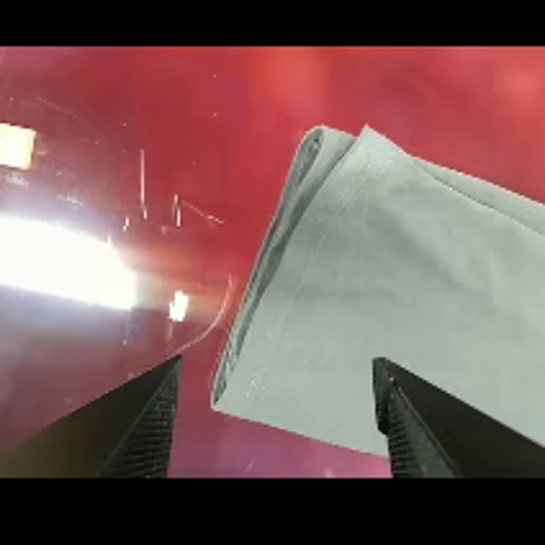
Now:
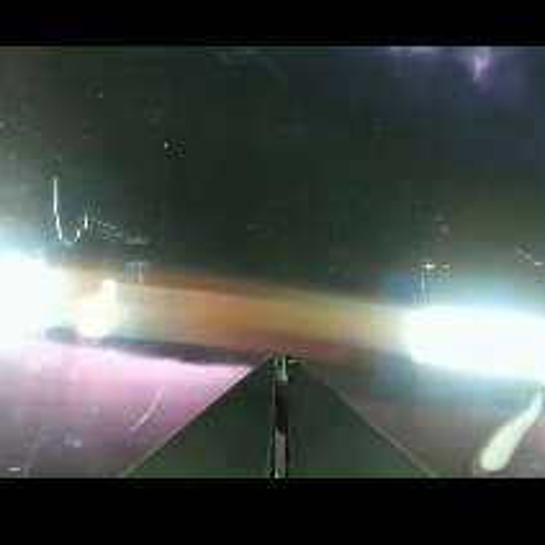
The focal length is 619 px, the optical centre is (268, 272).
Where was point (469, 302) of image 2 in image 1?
out of view
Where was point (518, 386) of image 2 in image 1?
out of view
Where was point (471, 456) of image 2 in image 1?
out of view
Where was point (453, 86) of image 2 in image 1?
out of view
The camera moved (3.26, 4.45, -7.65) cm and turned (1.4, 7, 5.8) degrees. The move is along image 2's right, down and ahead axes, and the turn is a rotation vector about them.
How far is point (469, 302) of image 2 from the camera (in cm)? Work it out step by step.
Same point in image 1: out of view, so can't triangulate
Estimated depth ≈ 50.2 cm
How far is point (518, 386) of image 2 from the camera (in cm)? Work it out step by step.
Same point in image 1: out of view, so can't triangulate
Estimated depth ≈ 52.5 cm
